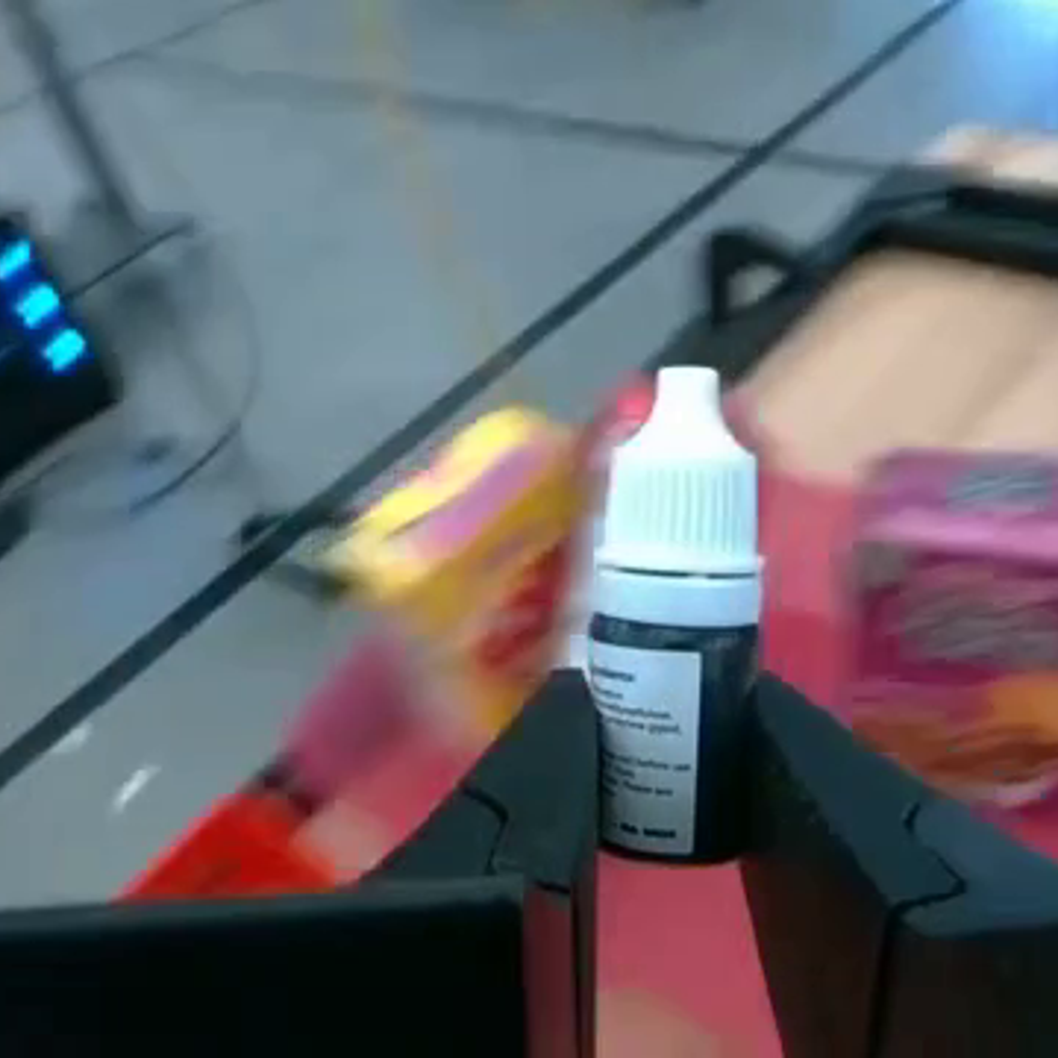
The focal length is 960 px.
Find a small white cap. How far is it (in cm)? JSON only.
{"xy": [683, 474], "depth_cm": 9.4}
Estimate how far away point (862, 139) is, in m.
2.585
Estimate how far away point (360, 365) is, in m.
2.176
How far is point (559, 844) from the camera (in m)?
0.067
